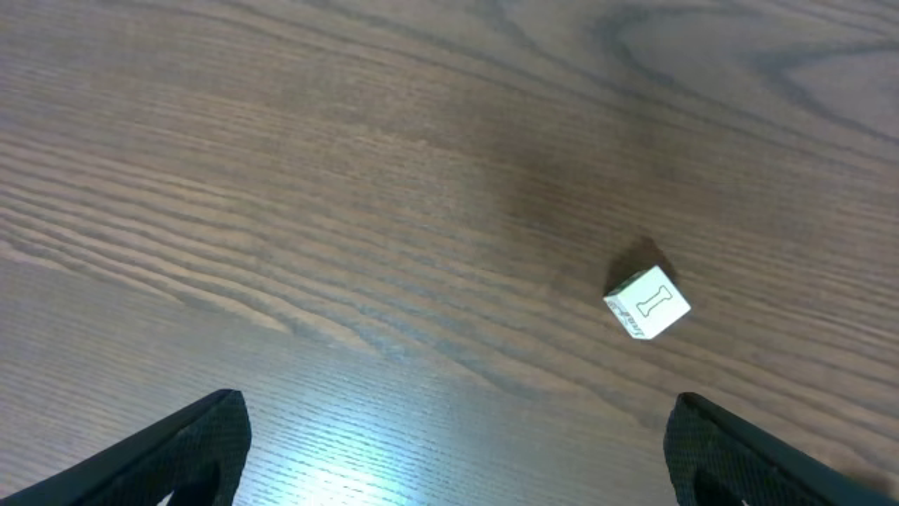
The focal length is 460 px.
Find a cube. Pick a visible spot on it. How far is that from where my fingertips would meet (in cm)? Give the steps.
Where the fingertips would meet: at (448, 414), depth ≈ 9.5 cm
Cube: at (648, 302), depth ≈ 25.2 cm
Forward = object depth - fingertip depth = 25.2 - 9.5 = 15.7 cm
Right of the fingertips ≈ 10.9 cm
Down from the fingertips ≈ -0.6 cm
Distance = sqrt(forward^2 + right^2 + down^2) = sqrt(15.7^2 + 10.9^2 + (-0.6)^2) = 19.1 cm
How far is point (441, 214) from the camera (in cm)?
29.6
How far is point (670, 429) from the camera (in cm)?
9.4
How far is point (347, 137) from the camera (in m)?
0.308
